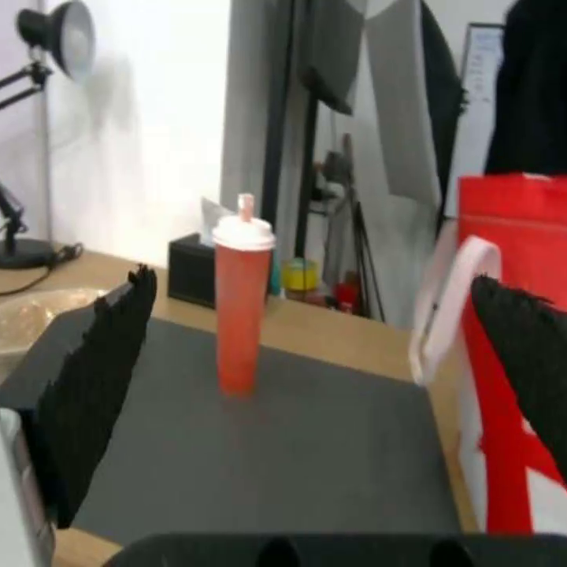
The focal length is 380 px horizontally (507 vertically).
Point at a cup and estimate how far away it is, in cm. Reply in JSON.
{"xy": [244, 239], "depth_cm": 50.3}
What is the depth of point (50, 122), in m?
1.052
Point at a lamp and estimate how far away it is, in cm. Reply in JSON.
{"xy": [63, 32], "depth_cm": 78.3}
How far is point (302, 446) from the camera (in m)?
0.497
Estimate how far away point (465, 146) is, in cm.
257.0
